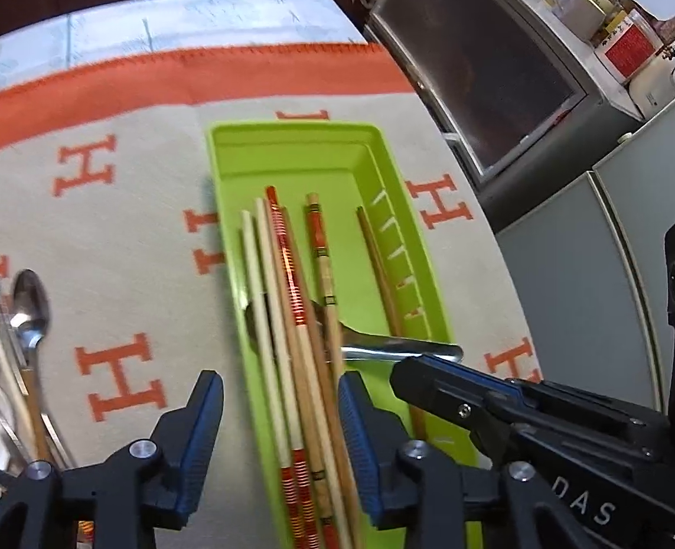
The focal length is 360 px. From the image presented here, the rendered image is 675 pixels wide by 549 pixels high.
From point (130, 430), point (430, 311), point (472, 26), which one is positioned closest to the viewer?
point (130, 430)

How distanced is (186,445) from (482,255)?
25.5cm

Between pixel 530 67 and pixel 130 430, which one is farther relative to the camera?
pixel 530 67

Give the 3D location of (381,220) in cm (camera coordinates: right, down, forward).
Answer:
(2.9, -3.5, 23.6)

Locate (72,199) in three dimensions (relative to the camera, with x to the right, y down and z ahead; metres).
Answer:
(-0.167, -0.050, 0.184)

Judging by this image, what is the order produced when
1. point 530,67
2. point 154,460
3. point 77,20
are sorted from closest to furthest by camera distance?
point 154,460 < point 77,20 < point 530,67

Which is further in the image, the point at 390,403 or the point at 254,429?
the point at 390,403

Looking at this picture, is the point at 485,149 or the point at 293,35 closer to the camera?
the point at 293,35

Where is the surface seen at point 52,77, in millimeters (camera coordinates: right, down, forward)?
(-234, -174, 204)

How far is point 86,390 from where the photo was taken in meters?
0.155

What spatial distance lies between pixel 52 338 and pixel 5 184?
0.124 metres

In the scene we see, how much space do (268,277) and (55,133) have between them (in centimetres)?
19.6

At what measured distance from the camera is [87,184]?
0.626 feet

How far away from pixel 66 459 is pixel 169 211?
16.2 cm

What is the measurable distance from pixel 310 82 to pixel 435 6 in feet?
1.848

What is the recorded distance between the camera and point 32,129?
186 millimetres

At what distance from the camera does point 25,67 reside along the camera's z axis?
20.4 centimetres

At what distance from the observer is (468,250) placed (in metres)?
0.271

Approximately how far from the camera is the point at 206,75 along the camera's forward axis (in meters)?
0.253

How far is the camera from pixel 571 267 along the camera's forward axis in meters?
0.525

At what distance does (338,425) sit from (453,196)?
199mm

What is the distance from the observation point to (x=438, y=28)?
61.9 centimetres

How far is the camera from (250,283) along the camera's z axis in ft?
0.630
